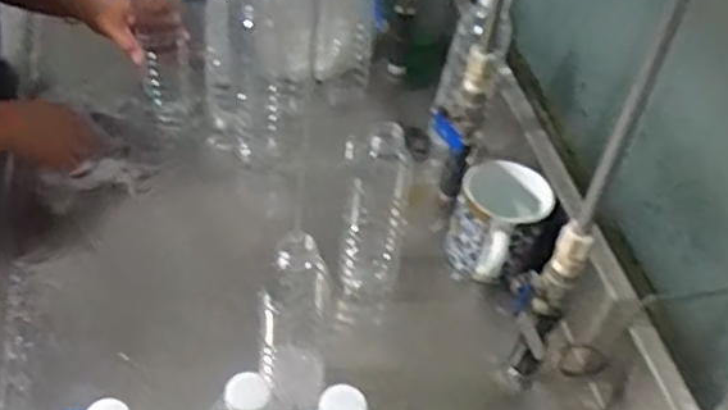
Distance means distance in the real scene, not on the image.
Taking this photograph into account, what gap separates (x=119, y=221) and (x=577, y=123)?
1.836 ft

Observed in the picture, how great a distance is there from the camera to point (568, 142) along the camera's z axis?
42.57 inches

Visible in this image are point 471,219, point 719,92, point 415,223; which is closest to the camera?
point 719,92

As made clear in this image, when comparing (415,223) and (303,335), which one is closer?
(303,335)

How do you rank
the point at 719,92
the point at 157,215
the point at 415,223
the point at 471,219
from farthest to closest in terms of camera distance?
the point at 415,223 > the point at 157,215 > the point at 471,219 > the point at 719,92

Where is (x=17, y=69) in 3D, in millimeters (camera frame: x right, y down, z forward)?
(-445, -174, 1055)

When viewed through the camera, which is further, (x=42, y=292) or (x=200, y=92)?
(x=200, y=92)

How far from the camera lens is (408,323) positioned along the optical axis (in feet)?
3.004

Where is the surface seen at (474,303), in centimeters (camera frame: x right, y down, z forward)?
(11.7, 10.5, 91.5)

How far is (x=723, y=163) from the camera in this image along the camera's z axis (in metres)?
0.783

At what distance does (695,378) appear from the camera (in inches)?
31.58

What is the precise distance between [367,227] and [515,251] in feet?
0.508

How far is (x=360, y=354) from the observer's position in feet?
2.997

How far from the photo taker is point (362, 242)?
86.8 centimetres

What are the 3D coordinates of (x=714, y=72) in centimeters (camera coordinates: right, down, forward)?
(30.5, -11.5, 78.0)

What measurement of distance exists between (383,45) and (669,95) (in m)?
0.403

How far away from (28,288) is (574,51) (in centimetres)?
70.5

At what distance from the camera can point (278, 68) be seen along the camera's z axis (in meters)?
0.981

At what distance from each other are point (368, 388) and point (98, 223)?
1.200 ft

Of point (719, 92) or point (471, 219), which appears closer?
point (719, 92)

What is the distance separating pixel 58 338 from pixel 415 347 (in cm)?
37.5

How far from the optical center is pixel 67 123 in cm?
95.9

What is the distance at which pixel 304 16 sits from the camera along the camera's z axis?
1.009 metres
